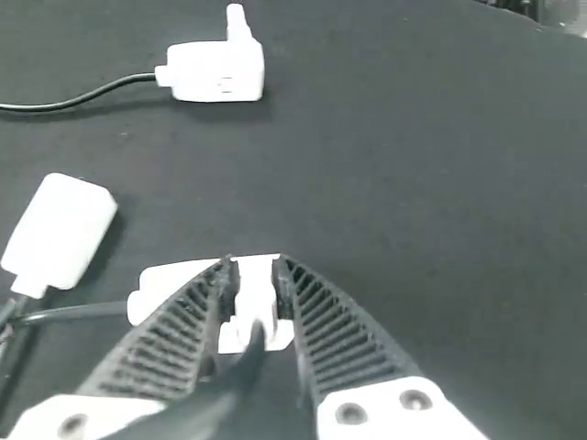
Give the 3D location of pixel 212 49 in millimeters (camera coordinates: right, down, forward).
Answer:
(-42, -93, 235)

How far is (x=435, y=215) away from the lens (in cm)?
23.9

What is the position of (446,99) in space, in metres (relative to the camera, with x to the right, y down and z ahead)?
(0.103, -0.075, 0.273)

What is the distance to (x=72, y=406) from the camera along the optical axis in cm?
7.4

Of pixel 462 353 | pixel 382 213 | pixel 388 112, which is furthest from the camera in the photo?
pixel 388 112

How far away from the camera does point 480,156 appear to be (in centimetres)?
25.8

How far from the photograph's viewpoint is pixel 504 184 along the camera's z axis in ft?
0.82

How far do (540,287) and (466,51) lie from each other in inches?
6.51

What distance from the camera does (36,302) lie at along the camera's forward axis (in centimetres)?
20.0

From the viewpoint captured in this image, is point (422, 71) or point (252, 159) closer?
point (252, 159)

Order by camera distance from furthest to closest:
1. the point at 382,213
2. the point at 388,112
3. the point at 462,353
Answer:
the point at 388,112 > the point at 382,213 > the point at 462,353

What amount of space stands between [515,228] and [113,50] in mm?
264

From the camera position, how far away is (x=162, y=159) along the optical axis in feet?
0.77

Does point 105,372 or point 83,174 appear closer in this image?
point 105,372

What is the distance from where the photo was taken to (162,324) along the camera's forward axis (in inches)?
3.86

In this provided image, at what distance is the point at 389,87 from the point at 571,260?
149 millimetres

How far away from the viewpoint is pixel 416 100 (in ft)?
0.89

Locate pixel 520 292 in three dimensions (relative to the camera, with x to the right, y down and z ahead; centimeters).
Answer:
(12.6, 4.2, 22.6)

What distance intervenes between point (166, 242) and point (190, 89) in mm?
90

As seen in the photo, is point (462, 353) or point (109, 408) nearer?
point (109, 408)

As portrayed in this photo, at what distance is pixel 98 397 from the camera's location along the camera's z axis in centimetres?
7.7

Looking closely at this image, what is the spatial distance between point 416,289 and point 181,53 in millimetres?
183

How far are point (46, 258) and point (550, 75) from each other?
0.33m
